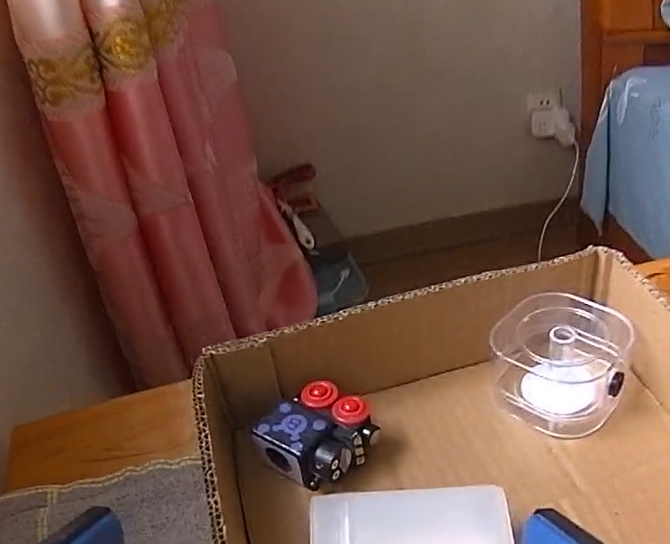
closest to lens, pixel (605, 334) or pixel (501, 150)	Pixel (605, 334)
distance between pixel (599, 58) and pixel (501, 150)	0.333 metres
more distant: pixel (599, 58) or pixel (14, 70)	Pixel (599, 58)
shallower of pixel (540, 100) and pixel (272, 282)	Pixel (272, 282)
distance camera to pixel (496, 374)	0.390 metres
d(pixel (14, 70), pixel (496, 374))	0.543 metres
